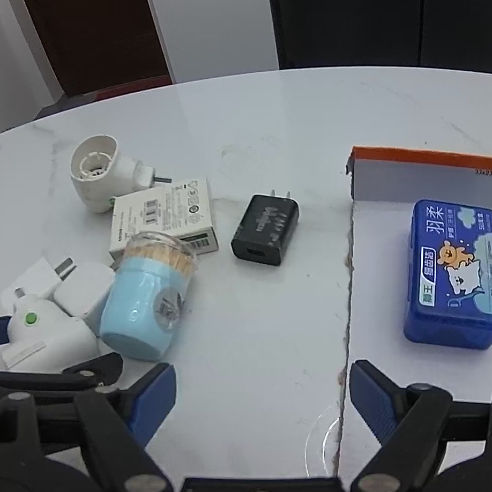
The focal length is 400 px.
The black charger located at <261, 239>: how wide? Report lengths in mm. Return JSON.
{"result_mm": 36}
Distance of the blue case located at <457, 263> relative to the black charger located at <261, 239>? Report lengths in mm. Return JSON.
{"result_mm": 124}
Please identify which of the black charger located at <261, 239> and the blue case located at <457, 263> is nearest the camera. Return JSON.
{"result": "blue case"}
